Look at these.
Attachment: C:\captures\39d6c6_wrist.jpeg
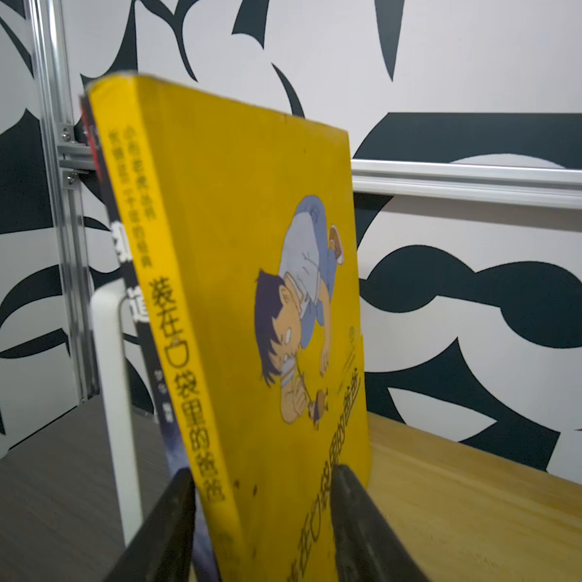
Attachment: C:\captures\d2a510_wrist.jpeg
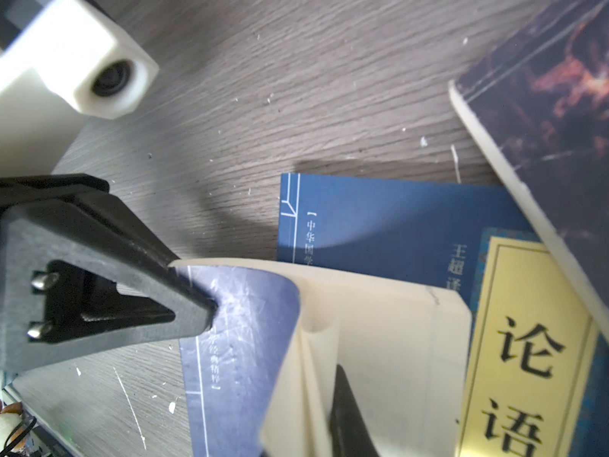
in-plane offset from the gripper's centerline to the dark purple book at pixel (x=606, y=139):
right 6.8 centimetres / up 7.9 centimetres
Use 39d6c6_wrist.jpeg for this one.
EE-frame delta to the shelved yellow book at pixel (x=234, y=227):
left 1.0 centimetres / up 6.4 centimetres / forward 2.1 centimetres
